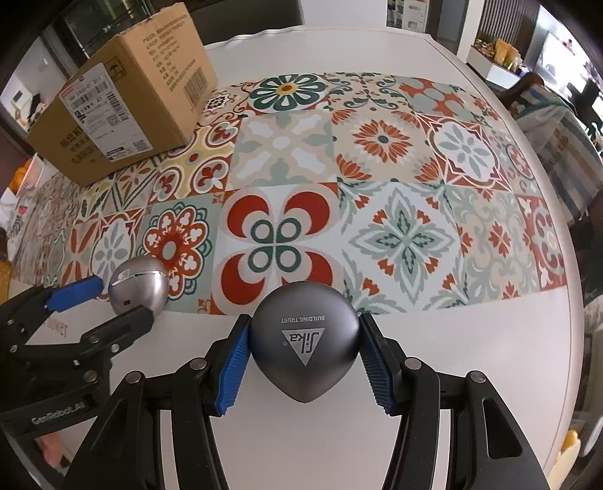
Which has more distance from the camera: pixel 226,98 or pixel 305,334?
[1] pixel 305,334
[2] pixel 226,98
2
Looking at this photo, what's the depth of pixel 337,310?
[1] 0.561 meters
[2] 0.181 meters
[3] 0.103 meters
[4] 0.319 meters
3
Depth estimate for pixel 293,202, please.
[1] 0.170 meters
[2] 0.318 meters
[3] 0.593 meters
1
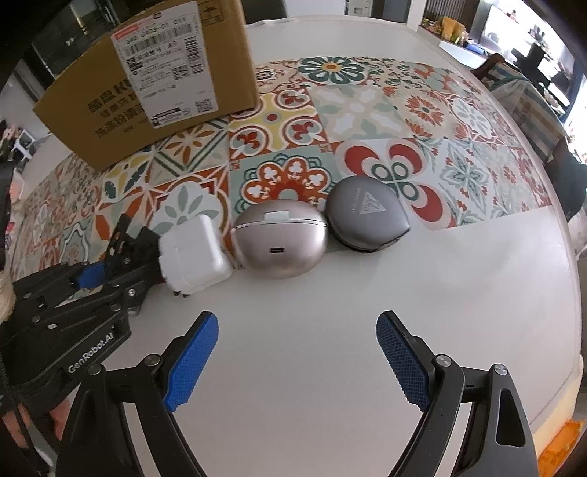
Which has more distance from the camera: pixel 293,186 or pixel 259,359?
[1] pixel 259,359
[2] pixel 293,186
2
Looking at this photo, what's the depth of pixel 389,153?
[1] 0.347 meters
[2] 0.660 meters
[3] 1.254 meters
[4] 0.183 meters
4
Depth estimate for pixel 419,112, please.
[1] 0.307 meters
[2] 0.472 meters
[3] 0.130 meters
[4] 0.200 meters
4
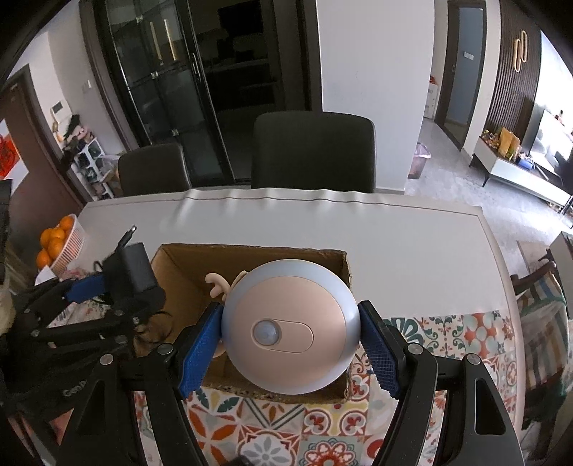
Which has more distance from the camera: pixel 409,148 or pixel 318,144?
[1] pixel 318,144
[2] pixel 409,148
2
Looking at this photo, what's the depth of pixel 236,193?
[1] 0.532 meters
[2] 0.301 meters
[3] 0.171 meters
1
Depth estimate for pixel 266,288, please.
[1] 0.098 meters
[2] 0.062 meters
1
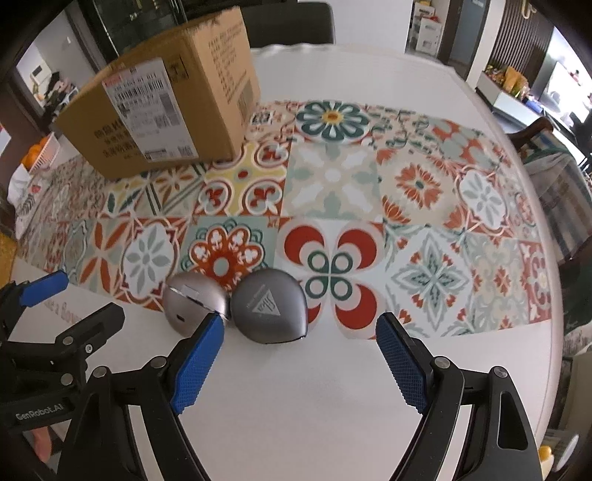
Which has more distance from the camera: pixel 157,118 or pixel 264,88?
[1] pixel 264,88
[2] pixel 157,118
1
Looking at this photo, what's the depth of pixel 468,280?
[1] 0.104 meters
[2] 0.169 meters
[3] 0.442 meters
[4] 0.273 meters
2
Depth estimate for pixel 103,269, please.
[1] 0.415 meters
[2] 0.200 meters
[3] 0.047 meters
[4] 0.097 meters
2
